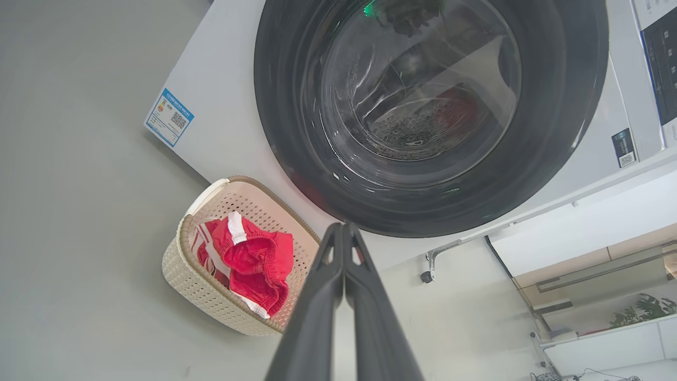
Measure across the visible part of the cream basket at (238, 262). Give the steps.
Actual size ≈ 21.8 cm
Opposite edges: (211, 316), (273, 194)
Size in pixels = √((273 − 211)² + (316 − 194)²) = 137 px
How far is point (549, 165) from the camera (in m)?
0.34
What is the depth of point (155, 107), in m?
0.45
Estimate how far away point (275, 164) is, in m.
0.47
